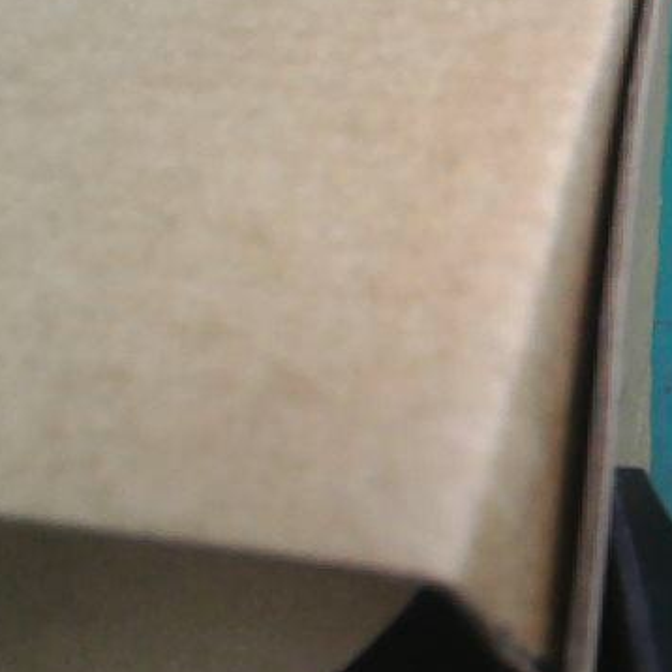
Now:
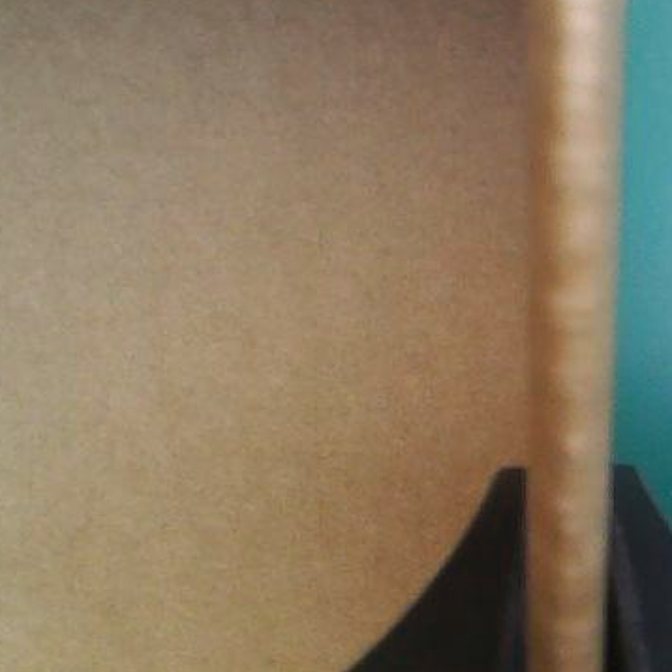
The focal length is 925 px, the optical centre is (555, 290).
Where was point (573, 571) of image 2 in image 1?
moved
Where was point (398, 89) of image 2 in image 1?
out of view
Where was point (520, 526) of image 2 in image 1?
on the gripper
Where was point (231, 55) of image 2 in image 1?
out of view
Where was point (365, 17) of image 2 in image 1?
out of view
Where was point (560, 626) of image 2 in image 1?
moved
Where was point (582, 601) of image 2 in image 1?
moved
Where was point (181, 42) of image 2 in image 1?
out of view
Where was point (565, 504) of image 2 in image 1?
moved
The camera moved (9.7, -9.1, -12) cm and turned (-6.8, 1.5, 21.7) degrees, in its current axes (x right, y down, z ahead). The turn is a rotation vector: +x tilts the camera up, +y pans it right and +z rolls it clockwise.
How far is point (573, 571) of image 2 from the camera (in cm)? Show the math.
In image 1: it moved, so can't triangulate
Depth ≈ 7.7 cm
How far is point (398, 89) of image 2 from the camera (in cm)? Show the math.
In image 1: out of view, so can't triangulate
Depth ≈ 16.6 cm
